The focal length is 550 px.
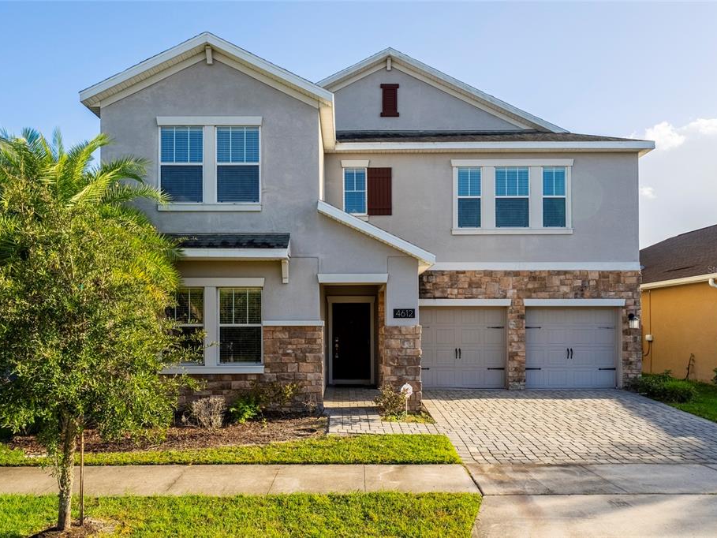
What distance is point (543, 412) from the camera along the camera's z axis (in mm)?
11587

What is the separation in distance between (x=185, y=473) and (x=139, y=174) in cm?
622

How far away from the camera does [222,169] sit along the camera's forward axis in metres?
11.4

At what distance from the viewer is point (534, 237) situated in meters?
14.4

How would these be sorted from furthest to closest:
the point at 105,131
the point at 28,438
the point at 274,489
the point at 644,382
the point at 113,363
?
the point at 644,382 > the point at 105,131 > the point at 28,438 > the point at 274,489 > the point at 113,363

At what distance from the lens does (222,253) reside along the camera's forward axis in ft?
34.6

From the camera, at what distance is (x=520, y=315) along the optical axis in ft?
46.9

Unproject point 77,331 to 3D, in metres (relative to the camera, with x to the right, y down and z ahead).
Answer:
(-2.70, 0.60, 5.25)

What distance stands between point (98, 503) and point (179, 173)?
689cm

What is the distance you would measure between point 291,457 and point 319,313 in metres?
3.89

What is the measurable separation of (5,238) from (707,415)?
13.2 m

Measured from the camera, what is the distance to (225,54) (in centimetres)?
1109

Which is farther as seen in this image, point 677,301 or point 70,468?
point 677,301

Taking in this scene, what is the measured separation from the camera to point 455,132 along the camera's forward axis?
1623cm

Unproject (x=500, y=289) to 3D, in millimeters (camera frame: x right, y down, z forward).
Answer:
(3683, 542, 14342)

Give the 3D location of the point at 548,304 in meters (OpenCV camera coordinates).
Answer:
(4.93, 0.93, 14.36)

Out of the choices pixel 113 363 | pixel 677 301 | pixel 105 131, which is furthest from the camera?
pixel 677 301

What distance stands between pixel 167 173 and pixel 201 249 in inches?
78.9

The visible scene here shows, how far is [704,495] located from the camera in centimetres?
673

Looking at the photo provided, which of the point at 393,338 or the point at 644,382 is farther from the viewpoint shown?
the point at 644,382

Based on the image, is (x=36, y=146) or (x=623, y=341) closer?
(x=36, y=146)

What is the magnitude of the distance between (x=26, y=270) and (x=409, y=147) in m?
10.6

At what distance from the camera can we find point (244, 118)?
11248mm
